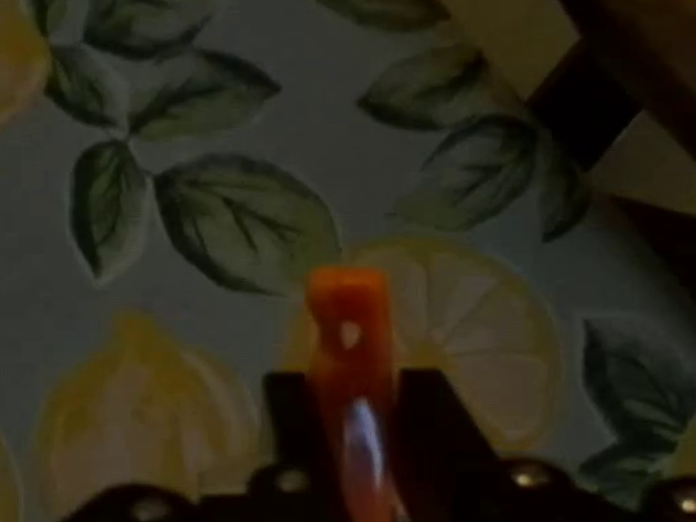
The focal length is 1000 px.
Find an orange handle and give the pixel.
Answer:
[350,324]

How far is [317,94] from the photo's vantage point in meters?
0.259

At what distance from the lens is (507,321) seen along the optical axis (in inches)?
11.00

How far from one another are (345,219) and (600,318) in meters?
0.076

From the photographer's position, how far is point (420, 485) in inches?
5.98

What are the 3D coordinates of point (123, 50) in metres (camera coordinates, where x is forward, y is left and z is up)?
(0.246, 0.056, 0.053)

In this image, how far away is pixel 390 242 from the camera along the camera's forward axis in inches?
10.59

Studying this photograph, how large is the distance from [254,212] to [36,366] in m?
0.071

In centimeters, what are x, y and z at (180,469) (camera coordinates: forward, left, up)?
(26.6, 4.5, -5.7)

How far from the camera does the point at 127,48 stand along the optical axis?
24.6 centimetres

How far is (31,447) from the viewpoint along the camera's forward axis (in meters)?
0.256

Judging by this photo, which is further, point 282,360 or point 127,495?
point 282,360

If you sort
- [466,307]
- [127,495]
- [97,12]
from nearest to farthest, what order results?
[127,495] → [97,12] → [466,307]

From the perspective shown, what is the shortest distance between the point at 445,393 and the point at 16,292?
13.4cm

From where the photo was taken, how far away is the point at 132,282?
25.6cm

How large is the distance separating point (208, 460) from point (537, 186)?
0.113m

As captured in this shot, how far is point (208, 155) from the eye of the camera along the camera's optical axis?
255mm

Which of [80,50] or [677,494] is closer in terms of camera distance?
[677,494]
